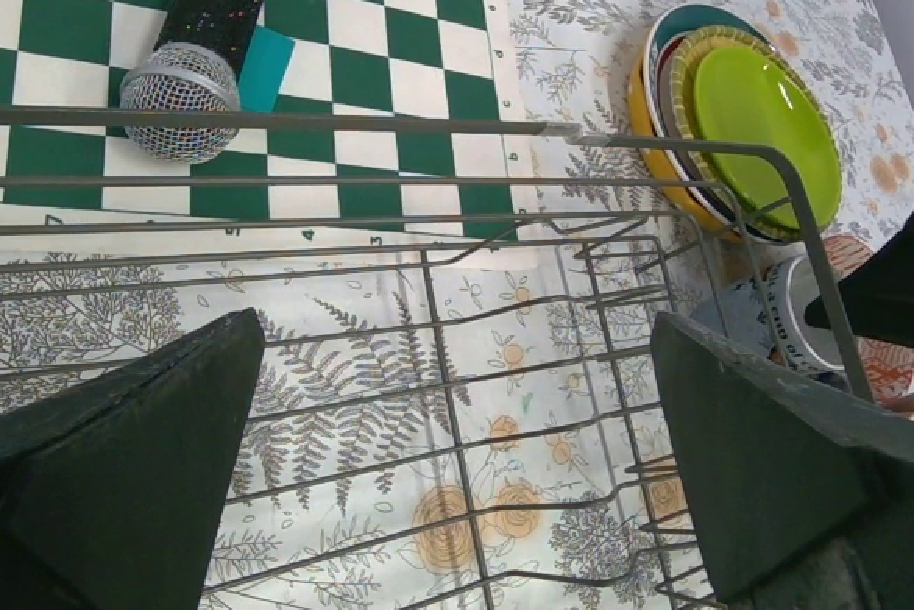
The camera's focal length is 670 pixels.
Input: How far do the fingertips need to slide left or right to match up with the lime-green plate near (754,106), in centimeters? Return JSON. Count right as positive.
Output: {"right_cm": 22.5}
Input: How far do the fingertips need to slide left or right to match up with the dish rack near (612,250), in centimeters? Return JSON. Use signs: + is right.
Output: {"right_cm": 10.0}
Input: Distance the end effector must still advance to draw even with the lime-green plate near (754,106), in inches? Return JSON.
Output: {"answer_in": 12.8}
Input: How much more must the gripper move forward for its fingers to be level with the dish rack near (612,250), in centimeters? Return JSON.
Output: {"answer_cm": 19.8}
